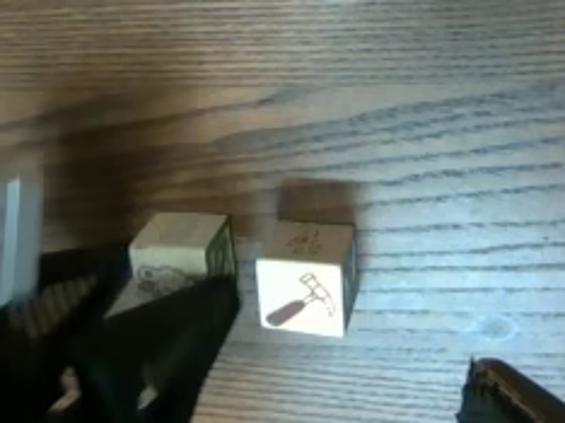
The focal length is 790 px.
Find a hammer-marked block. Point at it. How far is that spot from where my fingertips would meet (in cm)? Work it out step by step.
Where the fingertips would meet: pixel (189, 401), depth ≈ 9.5 cm
Hammer-marked block: pixel (307, 262), depth ≈ 26.8 cm
Forward = object depth − fingertip depth = 26.8 − 9.5 = 17.3 cm
Right of the fingertips ≈ 4.0 cm
Down from the fingertips ≈ 1.6 cm
Total distance = √(forward² + right² + down²) = √(17.3² + 4.0² + 1.6²) = 17.8 cm
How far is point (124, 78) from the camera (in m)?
0.301
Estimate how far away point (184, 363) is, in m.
0.257
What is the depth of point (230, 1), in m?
0.275
